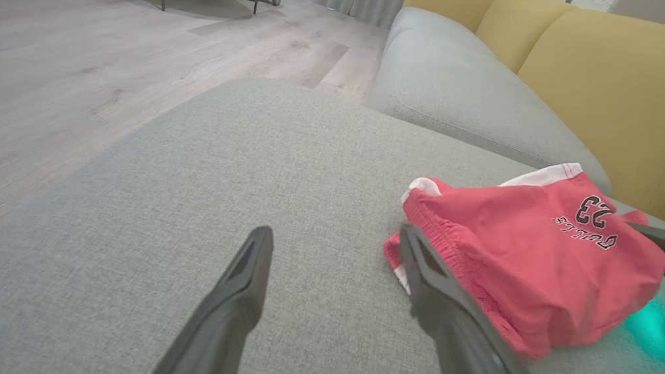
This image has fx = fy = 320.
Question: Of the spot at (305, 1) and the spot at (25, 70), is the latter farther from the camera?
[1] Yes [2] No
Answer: 2

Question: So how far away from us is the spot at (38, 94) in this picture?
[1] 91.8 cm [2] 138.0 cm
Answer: 1

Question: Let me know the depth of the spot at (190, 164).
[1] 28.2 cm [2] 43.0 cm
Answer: 1

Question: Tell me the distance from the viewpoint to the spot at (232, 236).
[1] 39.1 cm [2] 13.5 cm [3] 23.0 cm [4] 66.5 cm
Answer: 3

